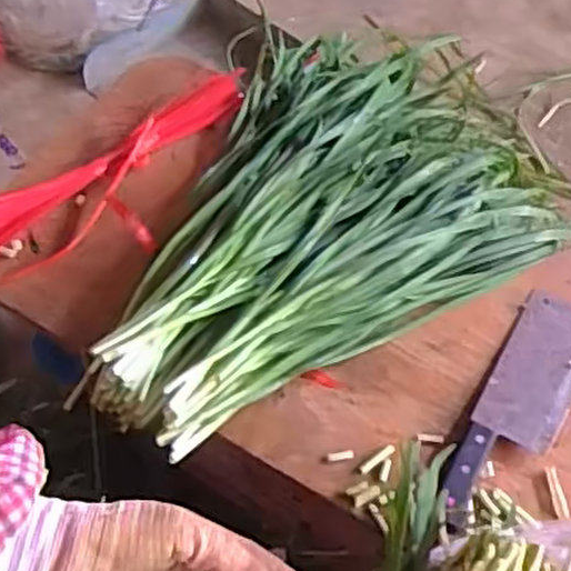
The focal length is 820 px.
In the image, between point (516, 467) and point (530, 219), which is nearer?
point (516, 467)

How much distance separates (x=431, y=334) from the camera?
2.551 feet

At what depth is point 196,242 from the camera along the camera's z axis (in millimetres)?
727

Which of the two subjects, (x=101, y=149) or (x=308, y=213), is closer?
(x=308, y=213)

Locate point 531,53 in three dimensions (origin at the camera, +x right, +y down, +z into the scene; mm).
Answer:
(462, -436, 1553)

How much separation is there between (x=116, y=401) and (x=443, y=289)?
32.5 centimetres

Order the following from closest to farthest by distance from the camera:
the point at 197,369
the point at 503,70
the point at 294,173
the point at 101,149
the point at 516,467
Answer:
the point at 197,369 → the point at 516,467 → the point at 294,173 → the point at 101,149 → the point at 503,70

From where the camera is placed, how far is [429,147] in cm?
87.8

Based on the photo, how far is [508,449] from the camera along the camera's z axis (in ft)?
2.350

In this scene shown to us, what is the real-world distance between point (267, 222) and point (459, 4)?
108.1 centimetres

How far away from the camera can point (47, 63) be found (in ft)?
4.527

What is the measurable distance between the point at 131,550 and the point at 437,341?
43.0 centimetres

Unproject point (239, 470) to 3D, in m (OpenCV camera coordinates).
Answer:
(-0.045, 0.179, 0.796)

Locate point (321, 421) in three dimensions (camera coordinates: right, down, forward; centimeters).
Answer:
(3.1, 11.8, 71.5)

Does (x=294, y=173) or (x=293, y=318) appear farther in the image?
(x=294, y=173)

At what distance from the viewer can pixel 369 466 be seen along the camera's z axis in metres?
0.695

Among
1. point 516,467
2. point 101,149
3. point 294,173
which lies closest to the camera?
point 516,467

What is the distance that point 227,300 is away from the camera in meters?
0.691

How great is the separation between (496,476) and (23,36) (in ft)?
3.566

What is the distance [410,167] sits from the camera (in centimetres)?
84.4

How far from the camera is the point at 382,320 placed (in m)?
0.757

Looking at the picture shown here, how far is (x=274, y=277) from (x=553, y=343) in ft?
0.904

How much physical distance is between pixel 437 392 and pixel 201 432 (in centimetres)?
22.1
